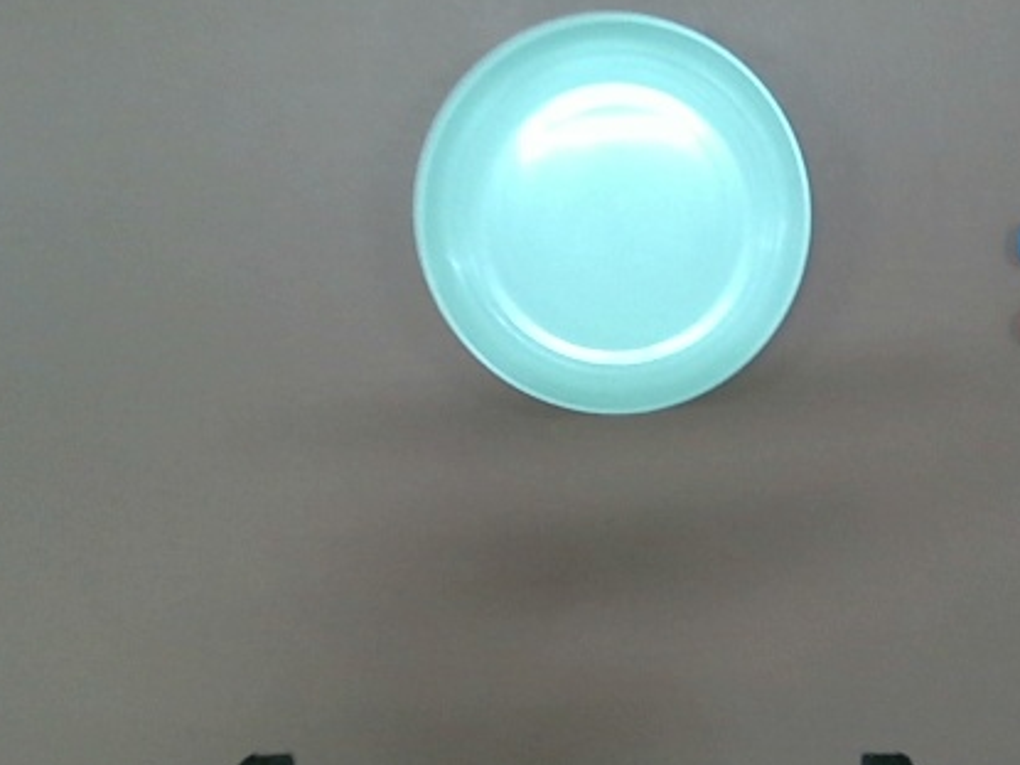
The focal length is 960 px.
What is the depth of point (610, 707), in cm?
56.5
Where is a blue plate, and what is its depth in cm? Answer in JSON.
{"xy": [615, 183], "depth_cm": 49.4}
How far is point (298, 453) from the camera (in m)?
0.53
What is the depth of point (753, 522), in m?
0.54
